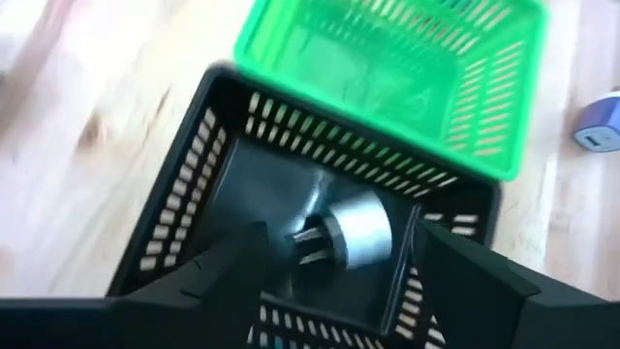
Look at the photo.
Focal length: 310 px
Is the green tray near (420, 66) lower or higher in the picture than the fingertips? higher
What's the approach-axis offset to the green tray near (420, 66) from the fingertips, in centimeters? 13.7 cm
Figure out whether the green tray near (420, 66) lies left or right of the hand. right
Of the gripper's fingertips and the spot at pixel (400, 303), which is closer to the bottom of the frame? the spot at pixel (400, 303)
